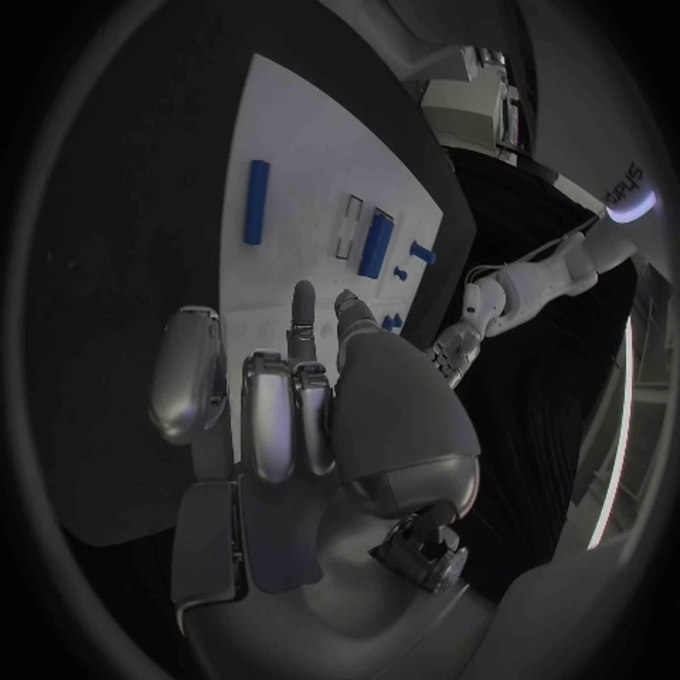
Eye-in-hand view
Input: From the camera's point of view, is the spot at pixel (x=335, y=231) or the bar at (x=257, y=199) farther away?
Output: The spot at pixel (x=335, y=231).
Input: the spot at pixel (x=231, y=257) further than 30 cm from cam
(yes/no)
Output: No.
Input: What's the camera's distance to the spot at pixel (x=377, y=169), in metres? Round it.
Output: 0.19 m.
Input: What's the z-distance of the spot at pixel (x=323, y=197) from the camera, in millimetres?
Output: 168 mm.
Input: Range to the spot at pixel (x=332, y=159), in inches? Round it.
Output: 6 in.
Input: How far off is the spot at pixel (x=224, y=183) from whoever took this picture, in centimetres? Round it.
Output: 11 cm.
